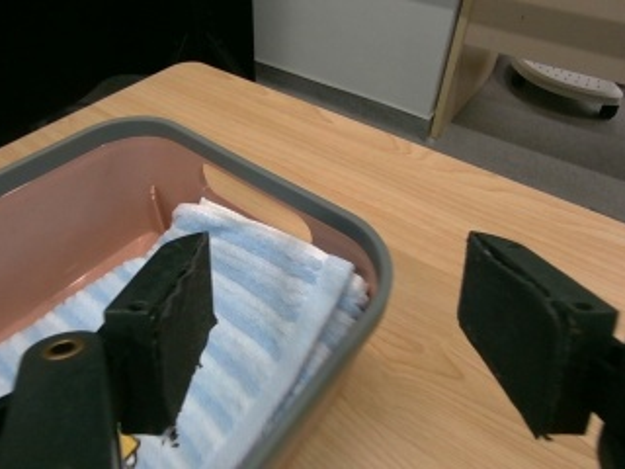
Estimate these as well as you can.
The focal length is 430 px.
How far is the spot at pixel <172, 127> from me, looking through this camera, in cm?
24.1 cm

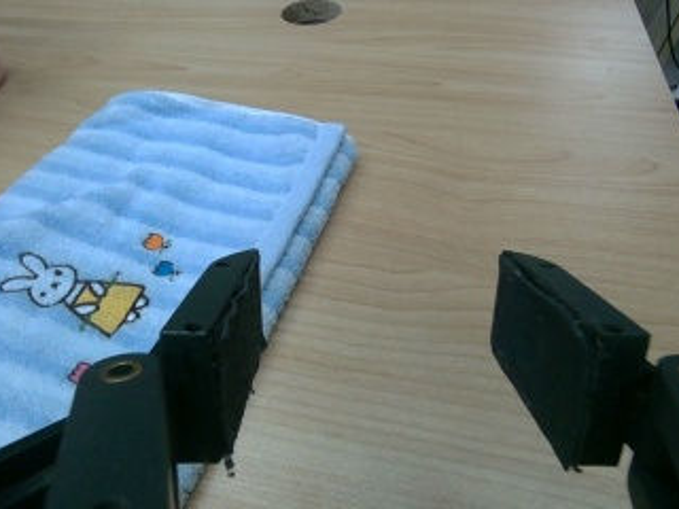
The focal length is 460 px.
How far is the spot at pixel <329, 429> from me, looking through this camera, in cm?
15.6 cm

